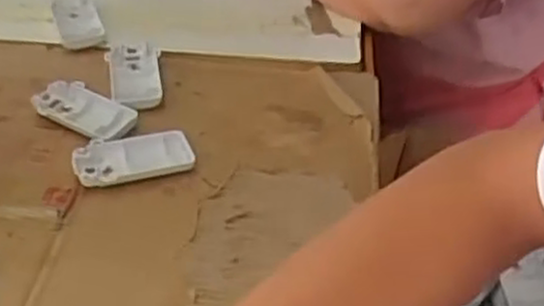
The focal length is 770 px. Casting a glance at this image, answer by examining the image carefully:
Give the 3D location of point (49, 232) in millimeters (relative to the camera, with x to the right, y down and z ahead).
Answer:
(-164, 59, 557)

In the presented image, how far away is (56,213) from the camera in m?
0.573

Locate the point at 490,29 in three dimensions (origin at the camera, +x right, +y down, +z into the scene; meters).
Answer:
(0.225, -0.130, 0.840)

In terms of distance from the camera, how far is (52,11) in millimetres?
767

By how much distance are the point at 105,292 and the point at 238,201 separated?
133 mm

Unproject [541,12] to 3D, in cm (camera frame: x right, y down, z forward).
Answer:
(28.1, -15.0, 85.5)

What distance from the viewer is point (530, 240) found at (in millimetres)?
397

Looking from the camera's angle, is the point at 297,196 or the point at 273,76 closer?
the point at 297,196

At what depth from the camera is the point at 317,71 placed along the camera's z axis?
73.2 cm

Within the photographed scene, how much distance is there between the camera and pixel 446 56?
873mm

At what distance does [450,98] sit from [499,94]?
2.09 inches

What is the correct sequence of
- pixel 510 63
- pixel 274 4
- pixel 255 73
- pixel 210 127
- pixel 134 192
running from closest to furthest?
pixel 134 192 < pixel 210 127 < pixel 255 73 < pixel 274 4 < pixel 510 63

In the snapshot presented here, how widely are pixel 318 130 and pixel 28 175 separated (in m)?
0.246

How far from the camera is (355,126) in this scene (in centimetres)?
66.6

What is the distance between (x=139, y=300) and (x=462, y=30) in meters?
0.492

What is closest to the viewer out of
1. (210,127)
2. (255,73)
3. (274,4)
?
(210,127)

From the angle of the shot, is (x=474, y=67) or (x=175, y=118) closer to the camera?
(x=175, y=118)

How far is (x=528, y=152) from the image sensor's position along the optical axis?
39.4cm

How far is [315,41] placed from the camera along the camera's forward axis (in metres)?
0.756

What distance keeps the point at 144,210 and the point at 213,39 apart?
0.233 meters

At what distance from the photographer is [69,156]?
61.6 centimetres

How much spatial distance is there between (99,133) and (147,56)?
4.67 inches

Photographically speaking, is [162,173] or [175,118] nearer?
[162,173]
